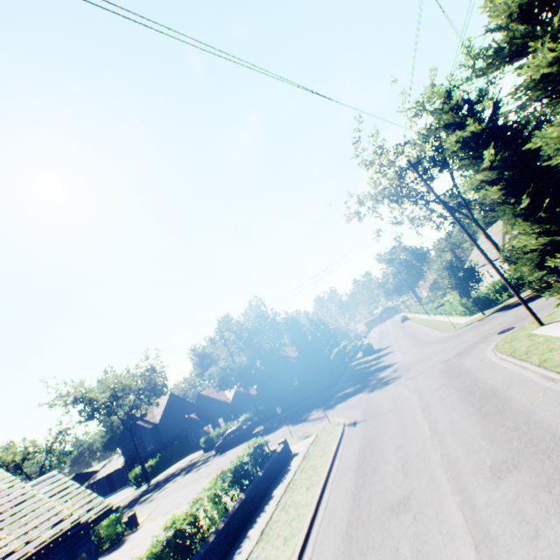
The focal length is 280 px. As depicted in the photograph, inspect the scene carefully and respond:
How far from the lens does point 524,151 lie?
12.1 metres

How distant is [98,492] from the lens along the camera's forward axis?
53812mm

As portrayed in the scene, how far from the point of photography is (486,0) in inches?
346

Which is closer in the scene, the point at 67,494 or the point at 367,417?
the point at 67,494

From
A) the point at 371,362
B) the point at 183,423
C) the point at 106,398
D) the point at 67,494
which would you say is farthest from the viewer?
the point at 183,423

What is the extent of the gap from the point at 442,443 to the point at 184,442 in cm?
5177

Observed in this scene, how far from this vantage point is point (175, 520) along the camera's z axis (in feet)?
33.8

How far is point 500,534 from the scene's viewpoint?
5211mm

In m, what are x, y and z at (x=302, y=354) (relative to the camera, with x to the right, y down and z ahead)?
(2.76, 9.27, 34.69)

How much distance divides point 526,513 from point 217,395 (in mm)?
47507

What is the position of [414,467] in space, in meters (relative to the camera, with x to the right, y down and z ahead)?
(4.17, 5.82, 8.69)

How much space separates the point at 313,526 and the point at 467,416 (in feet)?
21.0

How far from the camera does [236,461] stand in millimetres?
13211

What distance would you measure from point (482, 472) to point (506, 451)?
92 cm

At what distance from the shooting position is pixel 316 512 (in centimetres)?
926

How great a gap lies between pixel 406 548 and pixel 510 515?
220cm

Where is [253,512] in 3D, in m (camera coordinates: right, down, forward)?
(-1.10, 9.57, 11.54)

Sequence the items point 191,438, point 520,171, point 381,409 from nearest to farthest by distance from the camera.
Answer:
1. point 520,171
2. point 381,409
3. point 191,438

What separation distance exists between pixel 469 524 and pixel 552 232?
39.0ft

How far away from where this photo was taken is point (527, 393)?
931 centimetres

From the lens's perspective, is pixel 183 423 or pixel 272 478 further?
pixel 183 423

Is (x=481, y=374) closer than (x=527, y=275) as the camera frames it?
Yes

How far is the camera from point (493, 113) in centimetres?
1320
